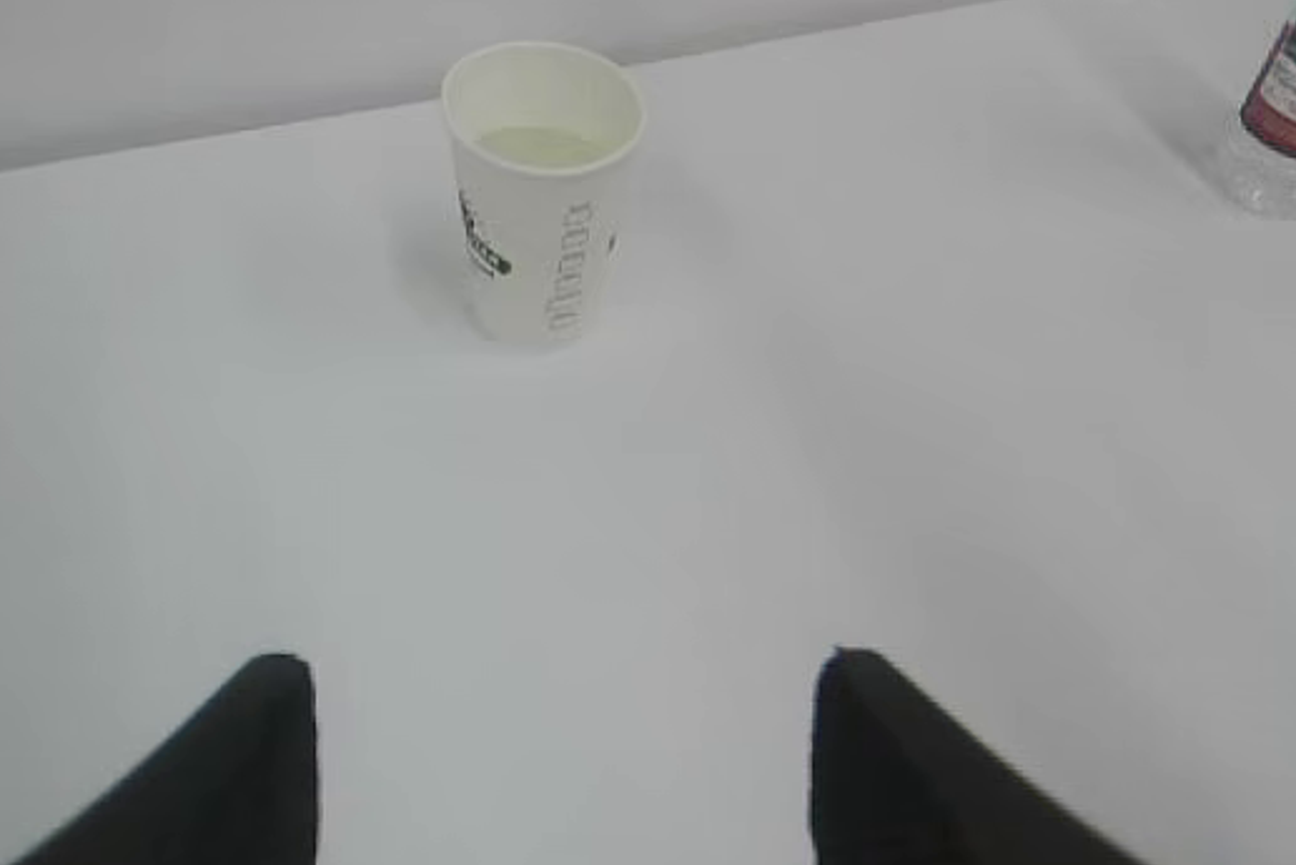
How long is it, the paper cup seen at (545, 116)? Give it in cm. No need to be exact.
13 centimeters
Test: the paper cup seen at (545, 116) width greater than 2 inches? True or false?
True
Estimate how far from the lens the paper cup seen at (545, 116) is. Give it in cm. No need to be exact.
55 centimeters
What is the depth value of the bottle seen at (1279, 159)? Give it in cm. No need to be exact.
63 centimeters
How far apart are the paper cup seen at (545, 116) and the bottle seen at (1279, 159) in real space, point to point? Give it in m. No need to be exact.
0.38 meters
